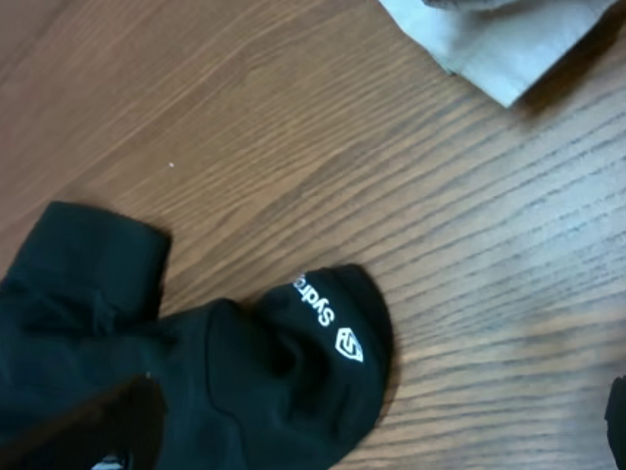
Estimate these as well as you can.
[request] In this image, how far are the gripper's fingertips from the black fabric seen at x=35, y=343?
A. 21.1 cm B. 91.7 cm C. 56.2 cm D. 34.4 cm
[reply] D. 34.4 cm
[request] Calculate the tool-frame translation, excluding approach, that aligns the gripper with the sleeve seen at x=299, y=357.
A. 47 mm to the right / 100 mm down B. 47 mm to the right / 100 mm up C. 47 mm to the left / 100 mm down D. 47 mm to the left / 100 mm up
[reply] C. 47 mm to the left / 100 mm down
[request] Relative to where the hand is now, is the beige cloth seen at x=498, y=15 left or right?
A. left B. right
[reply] B. right
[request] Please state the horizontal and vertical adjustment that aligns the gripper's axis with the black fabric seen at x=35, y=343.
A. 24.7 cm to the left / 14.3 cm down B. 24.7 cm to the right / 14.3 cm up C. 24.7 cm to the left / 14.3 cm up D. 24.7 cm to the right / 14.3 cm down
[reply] A. 24.7 cm to the left / 14.3 cm down
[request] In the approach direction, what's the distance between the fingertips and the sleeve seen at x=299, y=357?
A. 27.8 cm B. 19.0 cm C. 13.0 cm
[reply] C. 13.0 cm
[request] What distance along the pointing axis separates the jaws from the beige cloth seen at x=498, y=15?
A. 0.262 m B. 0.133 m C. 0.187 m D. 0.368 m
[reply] B. 0.133 m
